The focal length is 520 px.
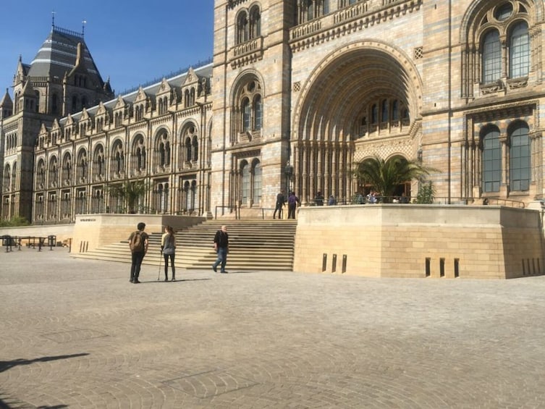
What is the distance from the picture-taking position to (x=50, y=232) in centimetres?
4984

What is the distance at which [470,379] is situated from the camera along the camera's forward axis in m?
6.24

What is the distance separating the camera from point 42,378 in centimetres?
614

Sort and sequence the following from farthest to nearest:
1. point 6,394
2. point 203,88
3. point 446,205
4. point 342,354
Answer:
point 203,88 > point 446,205 > point 342,354 > point 6,394

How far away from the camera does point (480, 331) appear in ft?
29.4

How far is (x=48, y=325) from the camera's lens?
922 centimetres

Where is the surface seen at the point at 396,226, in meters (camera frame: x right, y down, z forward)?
(4.52, 0.82, 18.83)

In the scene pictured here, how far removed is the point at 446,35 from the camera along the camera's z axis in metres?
24.5

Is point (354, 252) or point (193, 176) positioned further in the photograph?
point (193, 176)

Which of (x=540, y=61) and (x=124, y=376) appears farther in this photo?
(x=540, y=61)

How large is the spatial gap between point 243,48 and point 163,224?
1392cm

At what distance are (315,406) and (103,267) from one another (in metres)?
19.0

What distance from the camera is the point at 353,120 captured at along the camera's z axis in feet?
107

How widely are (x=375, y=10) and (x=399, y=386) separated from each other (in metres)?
25.8

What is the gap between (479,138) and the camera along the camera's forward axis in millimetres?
23828

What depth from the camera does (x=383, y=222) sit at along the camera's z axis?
62.1 feet

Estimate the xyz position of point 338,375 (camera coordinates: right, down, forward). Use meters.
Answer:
(0.82, 2.12, 6.39)

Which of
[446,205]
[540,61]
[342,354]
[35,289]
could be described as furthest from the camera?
[540,61]

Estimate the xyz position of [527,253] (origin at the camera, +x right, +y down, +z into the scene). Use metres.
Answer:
(9.80, 1.86, 19.83)

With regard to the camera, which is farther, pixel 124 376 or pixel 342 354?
pixel 342 354

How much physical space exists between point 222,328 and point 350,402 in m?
4.02

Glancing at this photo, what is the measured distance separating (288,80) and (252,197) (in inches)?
321

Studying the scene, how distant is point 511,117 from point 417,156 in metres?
5.38
